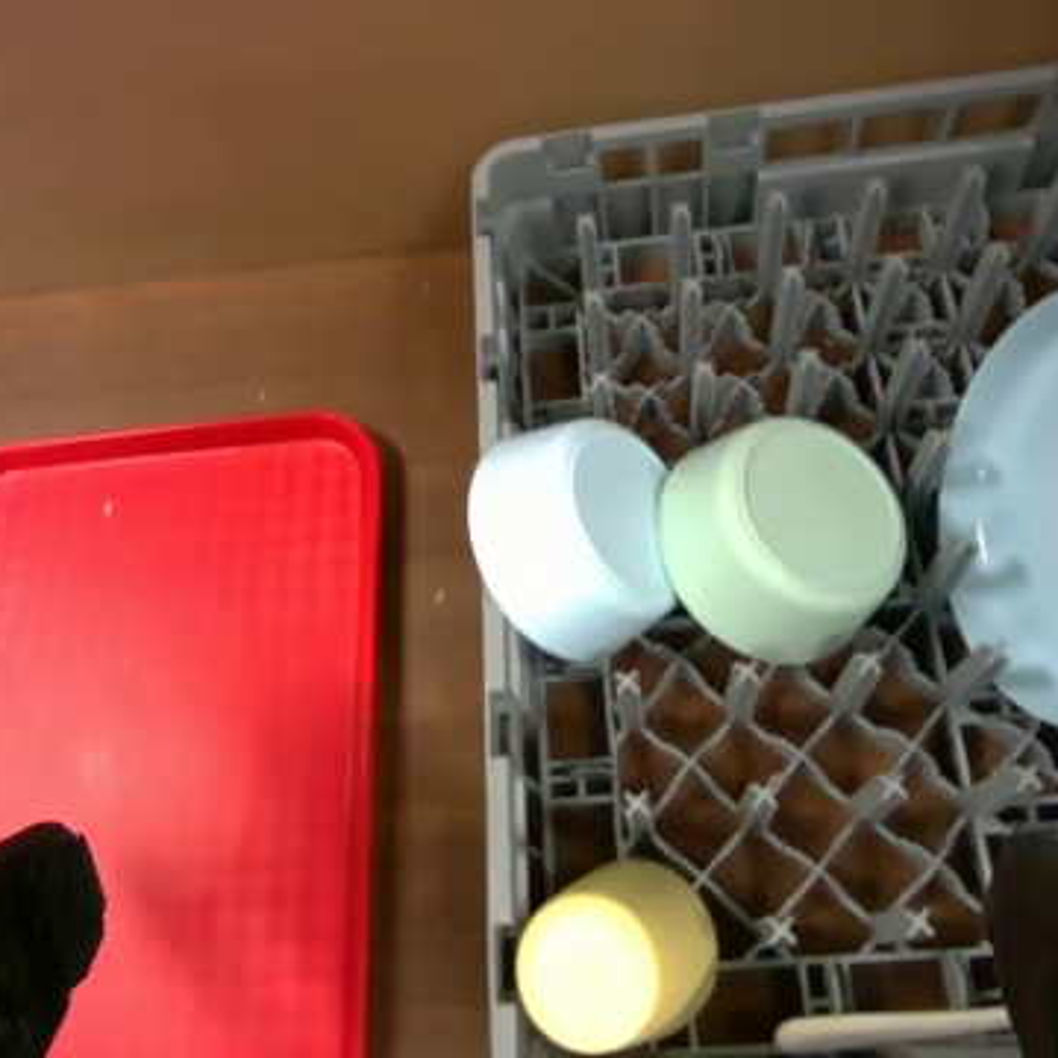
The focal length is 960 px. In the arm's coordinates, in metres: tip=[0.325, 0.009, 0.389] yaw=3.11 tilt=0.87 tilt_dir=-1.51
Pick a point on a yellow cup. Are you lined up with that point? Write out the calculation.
Yellow cup: pixel (615, 959)
Going straight down, the gripper lands at: (621, 948)
Gap right in the image ≈ -0.002 m
Gap up in the image ≈ -0.004 m
Image right, in the arm's axes = (cos(yaw), sin(yaw)) = (cos(3.11), sin(3.11)) = (-1.000, 0.032)
Image up, in the arm's axes = (-sin(yaw), cos(yaw)) = (-0.032, -1.000)
Move = gap right * image right + gap up * image up = -0.002 * (-1.000, 0.032) + (-0.004) * (-0.032, -1.000) = (0.002, 0.004) m
Goal = tip + move = (0.325, 0.009) + (0.002, 0.004) = (0.327, 0.013) m
Distance to move = sqrt(0.002^2 + 0.004^2) = 0.004 m
Lined up (within 0.02 m)? 0.004 < 0.02, so yes
